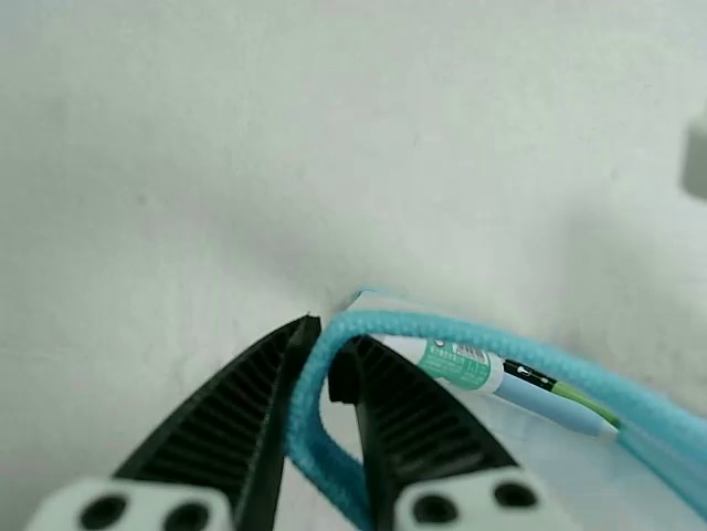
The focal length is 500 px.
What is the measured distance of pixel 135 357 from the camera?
0.26 metres

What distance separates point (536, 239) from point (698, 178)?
99 mm

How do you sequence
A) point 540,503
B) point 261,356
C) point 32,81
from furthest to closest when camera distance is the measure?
point 32,81 → point 261,356 → point 540,503

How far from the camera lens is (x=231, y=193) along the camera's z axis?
0.868ft

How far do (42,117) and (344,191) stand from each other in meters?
0.16

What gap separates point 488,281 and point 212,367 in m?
0.16

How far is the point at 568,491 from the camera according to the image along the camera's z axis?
286 mm

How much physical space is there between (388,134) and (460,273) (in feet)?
0.28

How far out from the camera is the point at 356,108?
0.27 m

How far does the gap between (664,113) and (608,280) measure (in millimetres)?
98

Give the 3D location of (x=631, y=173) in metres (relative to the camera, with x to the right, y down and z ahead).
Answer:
(0.160, -0.047, 0.279)

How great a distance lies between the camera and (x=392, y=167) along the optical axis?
0.27 metres

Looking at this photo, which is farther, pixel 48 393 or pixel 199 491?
pixel 48 393

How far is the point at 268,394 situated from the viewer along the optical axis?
10.6 cm

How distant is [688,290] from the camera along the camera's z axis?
284 mm

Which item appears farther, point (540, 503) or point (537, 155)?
point (537, 155)

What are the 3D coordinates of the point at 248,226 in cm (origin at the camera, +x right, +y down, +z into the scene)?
(-5.0, -1.7, 26.6)

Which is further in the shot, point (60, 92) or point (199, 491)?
point (60, 92)

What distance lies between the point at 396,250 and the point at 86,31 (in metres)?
0.20

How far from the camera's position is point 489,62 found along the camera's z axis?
272 mm

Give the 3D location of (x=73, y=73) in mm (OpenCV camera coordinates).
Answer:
(-137, -94, 257)

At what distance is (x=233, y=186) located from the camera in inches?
10.41

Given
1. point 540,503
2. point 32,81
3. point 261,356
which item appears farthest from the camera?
point 32,81
